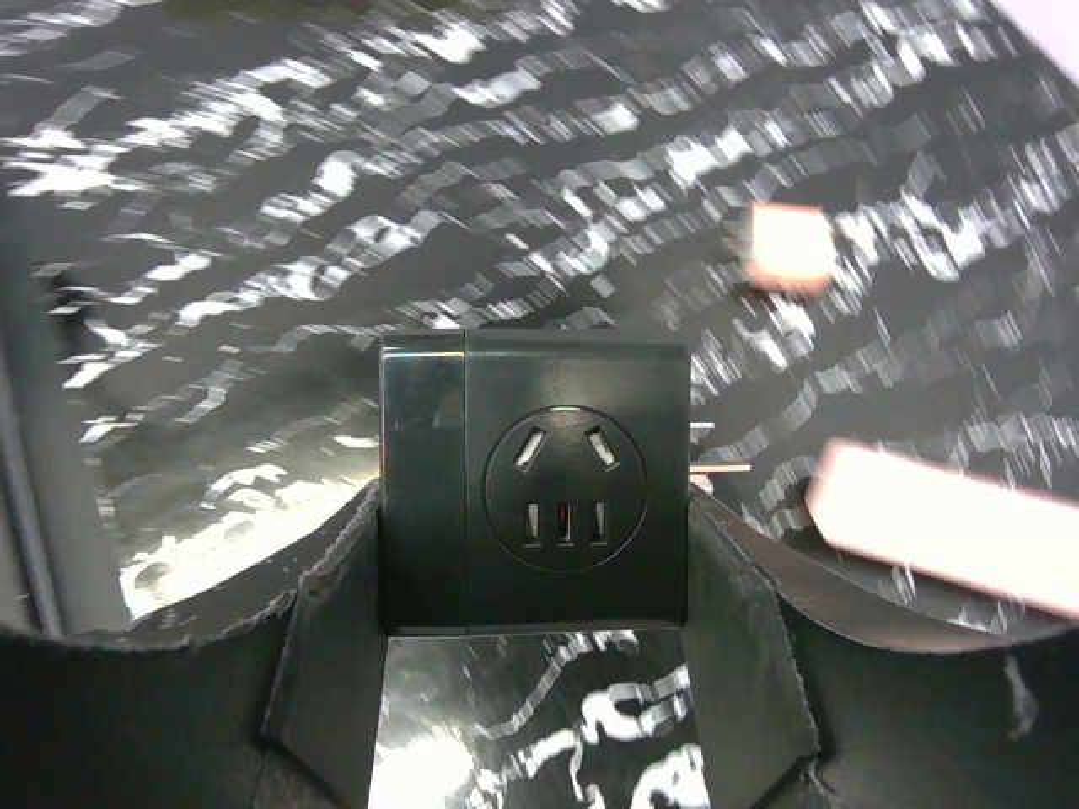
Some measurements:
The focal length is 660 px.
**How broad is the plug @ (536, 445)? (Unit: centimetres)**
I'd put it at 5.8 cm.

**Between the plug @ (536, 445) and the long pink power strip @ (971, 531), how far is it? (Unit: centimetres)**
That's roughly 29.0 cm.

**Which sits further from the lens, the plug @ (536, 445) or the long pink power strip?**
Farther: the long pink power strip

